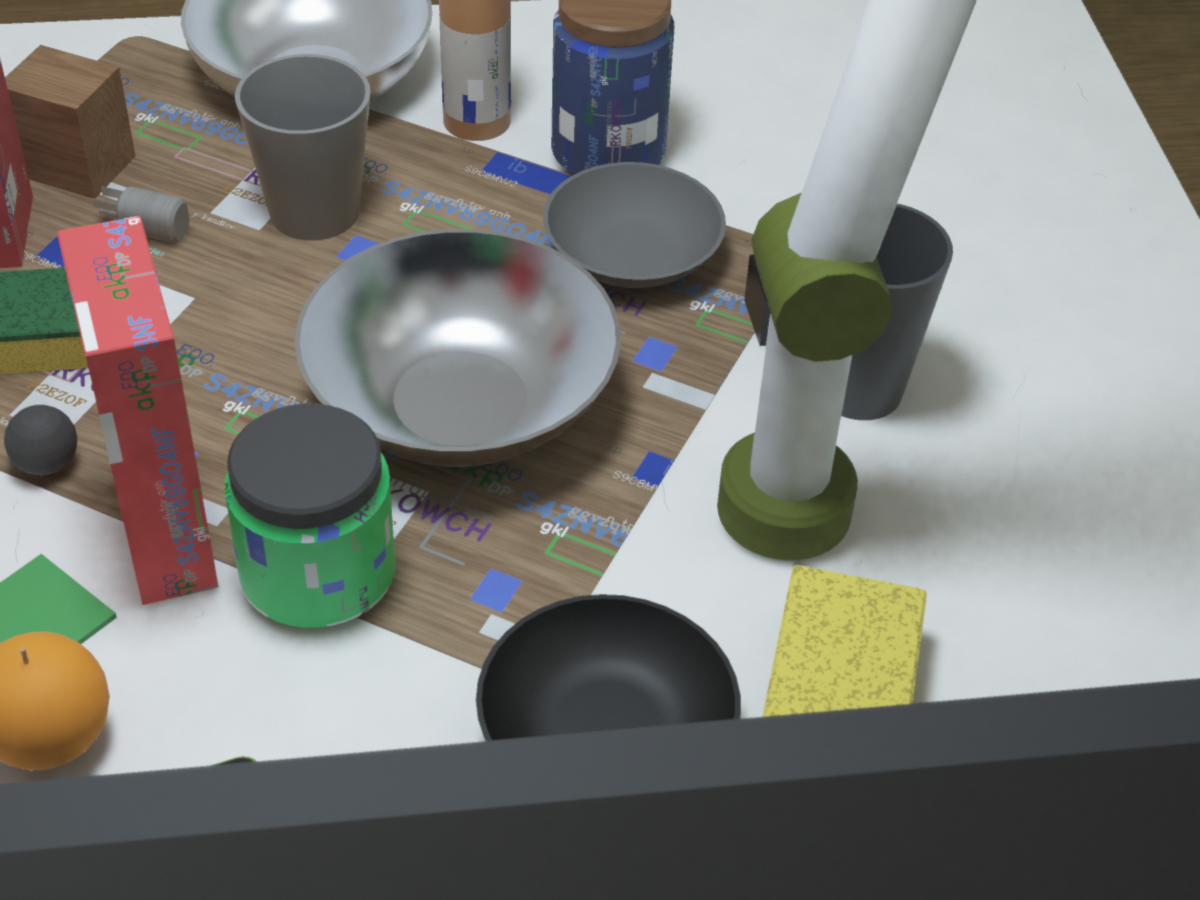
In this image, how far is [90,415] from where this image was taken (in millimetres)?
1103

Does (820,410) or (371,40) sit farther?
(371,40)

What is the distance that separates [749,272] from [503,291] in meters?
0.154

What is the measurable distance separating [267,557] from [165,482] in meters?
0.063

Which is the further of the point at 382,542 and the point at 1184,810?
the point at 382,542

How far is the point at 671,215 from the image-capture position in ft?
4.045

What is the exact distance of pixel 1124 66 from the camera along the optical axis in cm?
300.4

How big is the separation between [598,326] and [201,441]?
24.1cm

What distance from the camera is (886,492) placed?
108.3 centimetres

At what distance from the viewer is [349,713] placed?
96.5 cm

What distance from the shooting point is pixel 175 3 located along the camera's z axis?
3040 mm

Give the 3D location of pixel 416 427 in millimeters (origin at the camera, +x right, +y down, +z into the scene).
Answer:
(-107, -13, 1099)

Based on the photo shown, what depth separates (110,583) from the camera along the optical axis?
40.09 inches

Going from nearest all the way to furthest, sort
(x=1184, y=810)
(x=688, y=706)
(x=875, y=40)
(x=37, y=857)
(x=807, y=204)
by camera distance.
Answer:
(x=37, y=857), (x=1184, y=810), (x=875, y=40), (x=807, y=204), (x=688, y=706)

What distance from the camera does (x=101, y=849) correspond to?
18.11 inches

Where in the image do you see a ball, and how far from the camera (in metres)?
(40, 439), 1.042 metres

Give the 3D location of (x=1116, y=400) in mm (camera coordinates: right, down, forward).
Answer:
(313, -30, 1141)

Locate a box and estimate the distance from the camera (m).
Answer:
[140,406], 0.906 m

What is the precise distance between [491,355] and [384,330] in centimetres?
6.6
